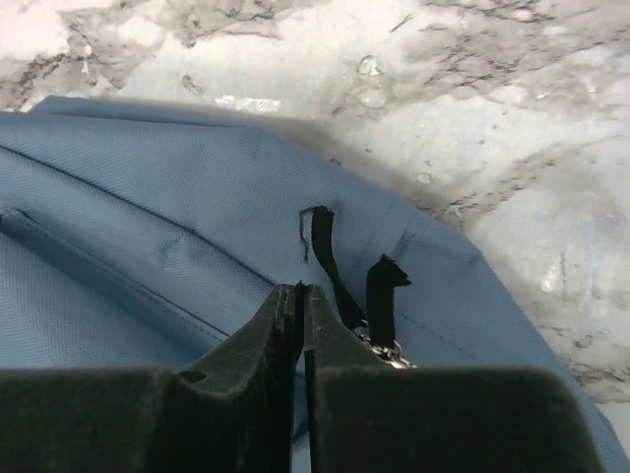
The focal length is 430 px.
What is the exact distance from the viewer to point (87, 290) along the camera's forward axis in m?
0.198

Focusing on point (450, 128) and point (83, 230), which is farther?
point (83, 230)

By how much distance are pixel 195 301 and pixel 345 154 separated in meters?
0.098

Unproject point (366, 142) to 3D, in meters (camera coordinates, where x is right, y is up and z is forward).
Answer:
(0.023, 0.042, 0.190)

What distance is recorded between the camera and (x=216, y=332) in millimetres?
204

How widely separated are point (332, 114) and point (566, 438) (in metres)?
0.175

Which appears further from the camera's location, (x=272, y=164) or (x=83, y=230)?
(x=83, y=230)

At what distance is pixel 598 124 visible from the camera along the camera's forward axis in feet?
0.539

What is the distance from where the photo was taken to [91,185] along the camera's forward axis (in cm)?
20.3

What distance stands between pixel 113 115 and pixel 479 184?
0.595ft

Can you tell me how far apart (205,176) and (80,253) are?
7.7 cm

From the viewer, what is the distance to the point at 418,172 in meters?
0.188

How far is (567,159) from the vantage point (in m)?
0.170

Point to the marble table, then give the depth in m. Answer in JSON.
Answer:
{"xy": [586, 198], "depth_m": 0.173}

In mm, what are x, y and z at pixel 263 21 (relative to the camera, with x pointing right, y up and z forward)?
(-23, 95, 187)

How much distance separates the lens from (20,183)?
0.204 meters

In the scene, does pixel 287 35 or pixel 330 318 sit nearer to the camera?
pixel 330 318

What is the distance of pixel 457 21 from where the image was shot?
16.8cm
